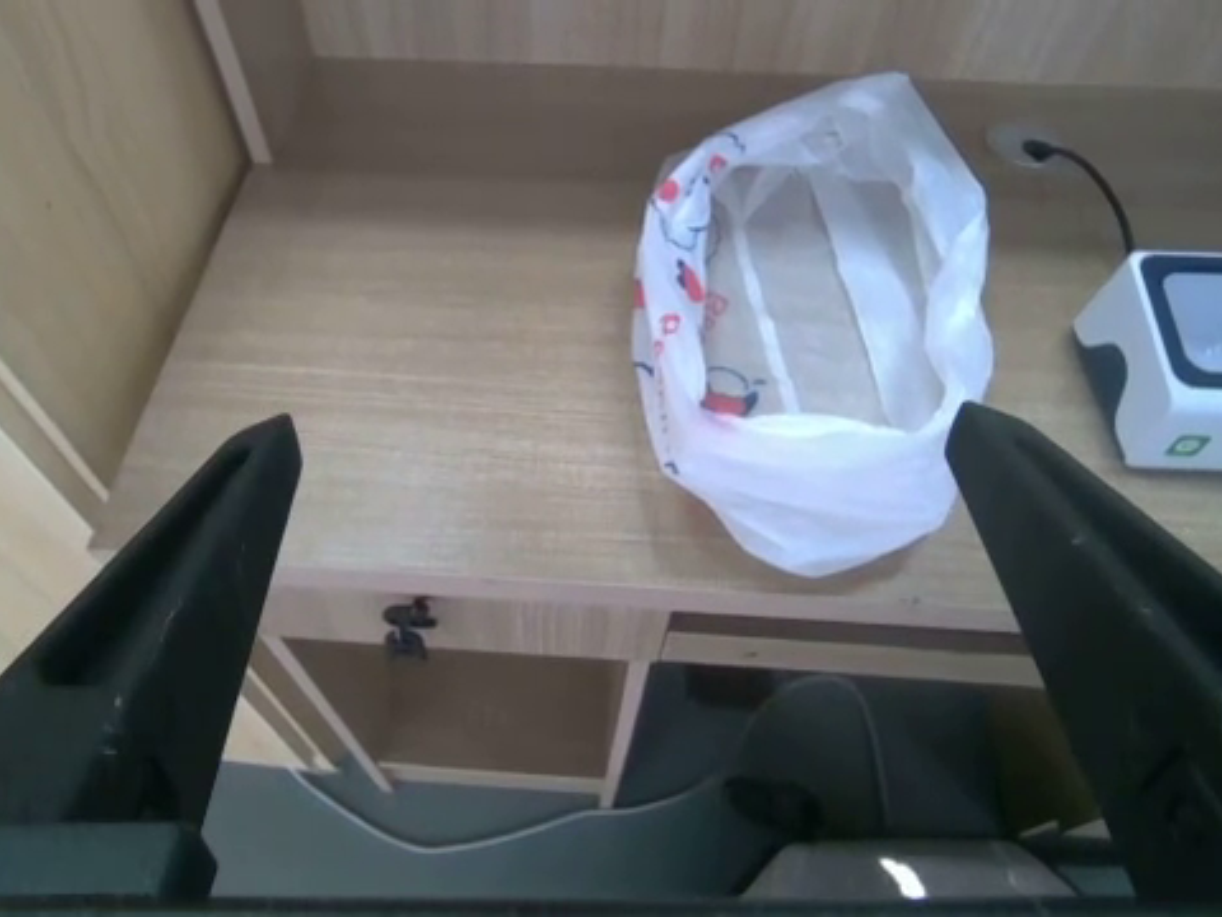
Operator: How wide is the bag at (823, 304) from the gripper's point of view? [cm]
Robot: Maybe 20.5 cm.
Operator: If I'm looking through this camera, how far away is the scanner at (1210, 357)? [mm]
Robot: 448 mm, roughly.
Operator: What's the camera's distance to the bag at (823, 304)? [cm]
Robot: It's 54.3 cm away.
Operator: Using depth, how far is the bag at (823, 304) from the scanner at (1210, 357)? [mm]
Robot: Close to 208 mm.
